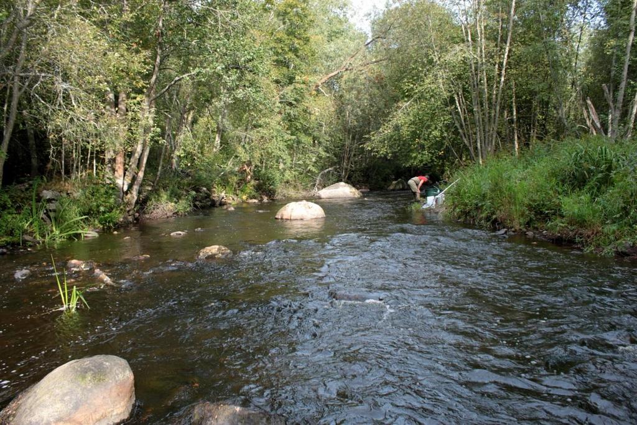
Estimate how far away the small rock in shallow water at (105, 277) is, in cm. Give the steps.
Edges: (94, 269), (114, 285)
Actual size ≈ 44.9 cm
Apparent size = sqrt((114 - 94)^2 + (285 - 269)^2) = 26 px
Focal length ≈ 390 px
Depth = focal length * actual size / apparent size = 390 * 44.9 / 26 = 673.5 cm
